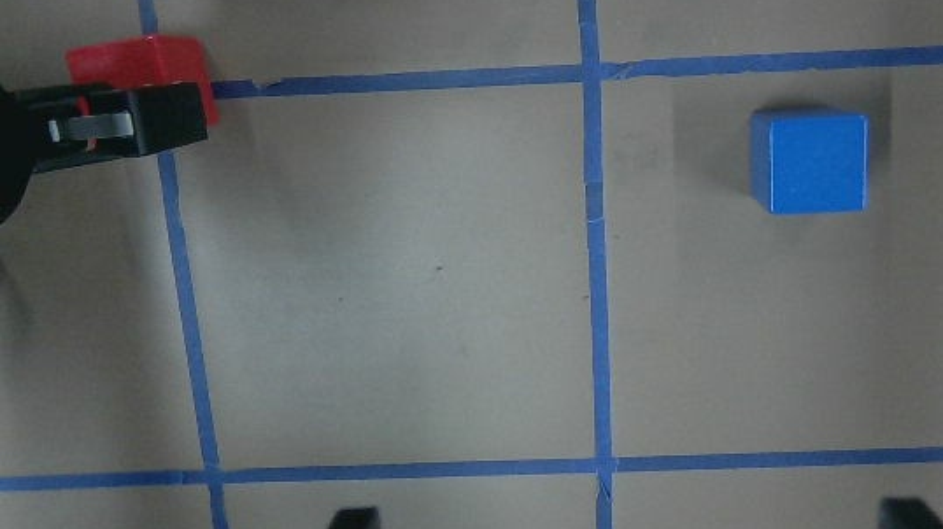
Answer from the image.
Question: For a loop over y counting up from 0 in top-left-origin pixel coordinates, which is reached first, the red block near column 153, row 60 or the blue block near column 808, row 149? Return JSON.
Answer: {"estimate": "the red block"}

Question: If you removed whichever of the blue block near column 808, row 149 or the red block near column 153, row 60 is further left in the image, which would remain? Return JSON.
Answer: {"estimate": "the blue block"}

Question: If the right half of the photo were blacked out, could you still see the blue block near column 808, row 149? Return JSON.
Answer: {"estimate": "no"}

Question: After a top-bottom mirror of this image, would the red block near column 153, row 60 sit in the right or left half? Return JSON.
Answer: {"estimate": "left"}

